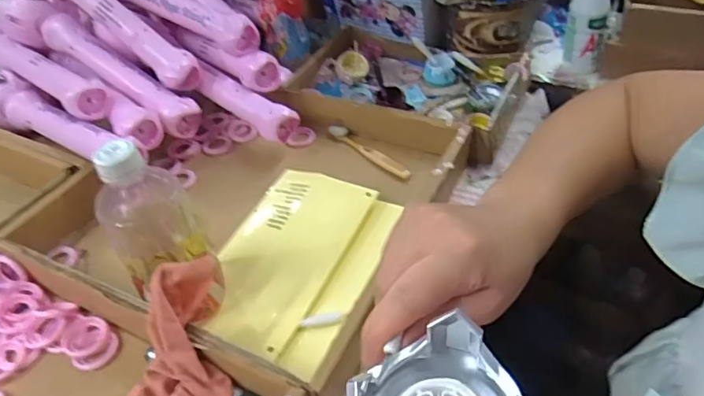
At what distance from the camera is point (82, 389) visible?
0.458 m

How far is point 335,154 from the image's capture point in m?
0.646

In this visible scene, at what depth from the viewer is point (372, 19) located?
2.488 feet

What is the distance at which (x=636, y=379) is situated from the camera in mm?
303

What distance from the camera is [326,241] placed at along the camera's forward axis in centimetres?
54.2

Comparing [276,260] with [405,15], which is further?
[405,15]

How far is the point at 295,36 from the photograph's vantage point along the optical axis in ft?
2.355

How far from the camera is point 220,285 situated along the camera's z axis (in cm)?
48.5

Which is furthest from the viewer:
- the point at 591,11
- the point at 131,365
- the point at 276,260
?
the point at 591,11

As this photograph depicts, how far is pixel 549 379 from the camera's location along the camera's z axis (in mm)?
1124

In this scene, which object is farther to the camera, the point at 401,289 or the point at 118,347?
the point at 118,347

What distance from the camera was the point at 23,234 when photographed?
0.548 m

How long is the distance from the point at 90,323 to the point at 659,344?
454mm

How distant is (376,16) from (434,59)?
0.358 feet

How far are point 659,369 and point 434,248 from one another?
14.4 cm

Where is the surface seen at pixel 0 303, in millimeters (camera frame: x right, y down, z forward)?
(-327, 96, 512)

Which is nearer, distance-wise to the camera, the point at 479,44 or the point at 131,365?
the point at 131,365

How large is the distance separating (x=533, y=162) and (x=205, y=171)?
0.414 meters

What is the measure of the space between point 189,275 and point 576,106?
1.100 ft

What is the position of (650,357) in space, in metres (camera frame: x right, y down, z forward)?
(0.169, 0.090, 0.300)

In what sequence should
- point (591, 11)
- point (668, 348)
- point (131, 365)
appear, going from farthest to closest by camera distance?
1. point (591, 11)
2. point (131, 365)
3. point (668, 348)

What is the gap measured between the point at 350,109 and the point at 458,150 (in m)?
0.163

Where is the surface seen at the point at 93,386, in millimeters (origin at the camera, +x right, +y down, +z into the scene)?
(-214, 155, 459)
